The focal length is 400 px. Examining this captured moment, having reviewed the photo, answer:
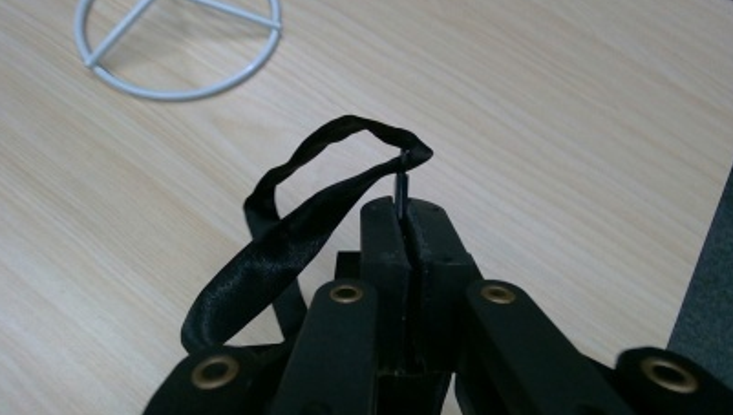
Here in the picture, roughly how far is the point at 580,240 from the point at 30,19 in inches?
15.42

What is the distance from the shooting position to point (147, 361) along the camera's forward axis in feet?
0.656

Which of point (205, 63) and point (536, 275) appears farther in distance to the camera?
point (205, 63)

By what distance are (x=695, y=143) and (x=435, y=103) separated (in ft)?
0.629

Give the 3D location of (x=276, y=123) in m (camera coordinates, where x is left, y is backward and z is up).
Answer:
(0.058, -0.256, 0.054)

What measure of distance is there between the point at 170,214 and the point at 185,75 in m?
0.098

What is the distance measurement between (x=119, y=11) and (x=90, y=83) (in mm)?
61

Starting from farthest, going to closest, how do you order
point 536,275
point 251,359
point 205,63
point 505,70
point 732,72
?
point 732,72
point 505,70
point 205,63
point 536,275
point 251,359

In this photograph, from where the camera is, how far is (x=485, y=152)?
0.264 meters

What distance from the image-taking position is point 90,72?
0.843ft

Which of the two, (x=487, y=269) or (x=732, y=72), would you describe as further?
(x=732, y=72)

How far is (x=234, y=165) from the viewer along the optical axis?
24.2cm

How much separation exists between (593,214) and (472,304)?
224mm

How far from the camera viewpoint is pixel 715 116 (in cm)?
29.7

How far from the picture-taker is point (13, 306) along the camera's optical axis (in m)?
0.203

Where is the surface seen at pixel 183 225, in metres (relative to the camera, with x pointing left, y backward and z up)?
(0.104, -0.226, -0.010)

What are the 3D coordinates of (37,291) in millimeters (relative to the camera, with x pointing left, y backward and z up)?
(173, -207, -44)

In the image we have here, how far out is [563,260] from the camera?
241 mm

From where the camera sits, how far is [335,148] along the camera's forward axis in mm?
252

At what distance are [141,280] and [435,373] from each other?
0.189m

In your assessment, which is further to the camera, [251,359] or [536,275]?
[536,275]

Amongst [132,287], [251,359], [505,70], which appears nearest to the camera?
[251,359]

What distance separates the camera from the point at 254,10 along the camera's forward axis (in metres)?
0.288
